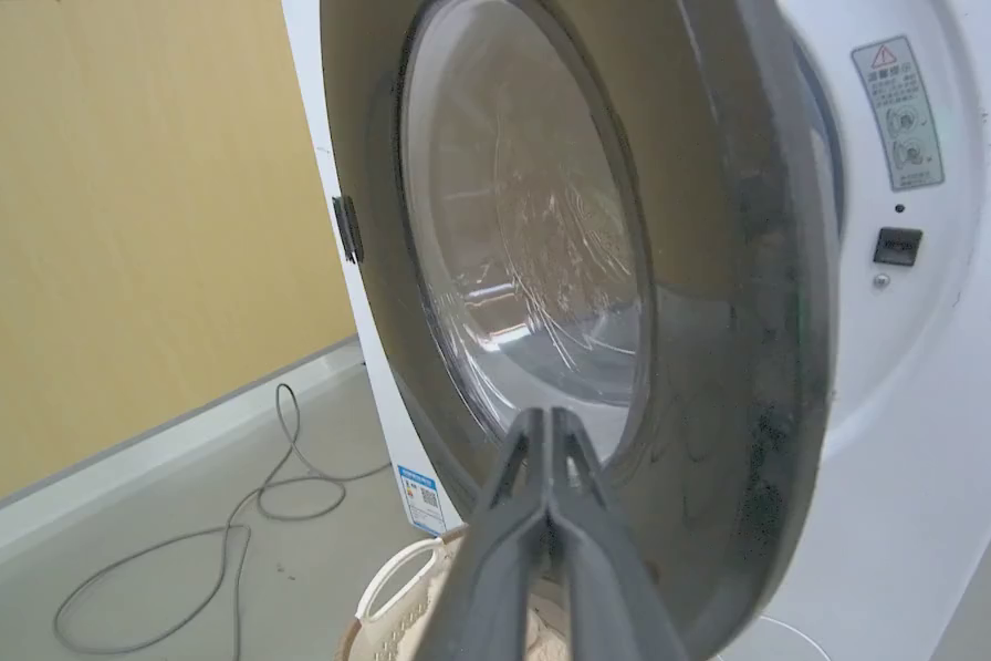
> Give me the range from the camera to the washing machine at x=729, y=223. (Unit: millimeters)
Around 133 mm.
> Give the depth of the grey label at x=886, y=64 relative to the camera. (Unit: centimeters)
Looks like 28.7 cm.
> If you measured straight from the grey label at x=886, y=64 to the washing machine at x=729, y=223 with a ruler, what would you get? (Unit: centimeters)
Best guess: 25.2 cm.
